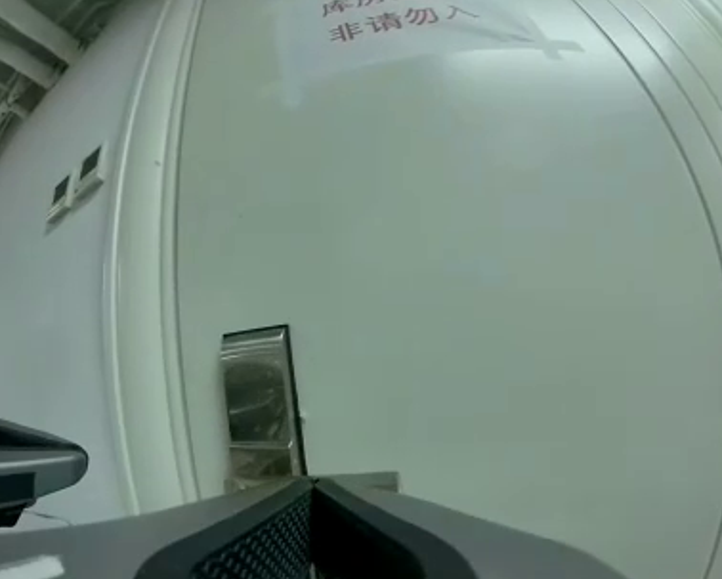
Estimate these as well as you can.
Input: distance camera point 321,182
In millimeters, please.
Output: 261 millimeters.
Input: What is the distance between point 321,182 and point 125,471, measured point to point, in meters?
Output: 0.373 meters.
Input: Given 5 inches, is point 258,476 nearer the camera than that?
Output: No.
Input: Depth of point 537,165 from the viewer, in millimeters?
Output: 230 millimeters.
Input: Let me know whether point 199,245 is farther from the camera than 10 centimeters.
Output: Yes.
